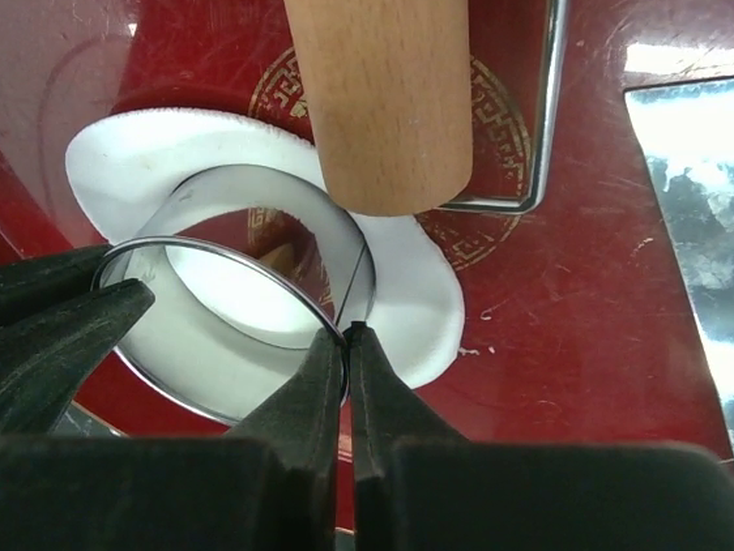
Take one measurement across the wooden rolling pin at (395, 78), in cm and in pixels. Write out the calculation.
Real size ≈ 2.7 cm
Opposite edges: (303, 82), (468, 76)
Apparent size = √((468 - 303)² + (82 - 76)²) = 165 px
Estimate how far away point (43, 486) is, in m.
0.032
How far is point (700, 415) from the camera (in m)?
0.162
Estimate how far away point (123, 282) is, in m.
0.143
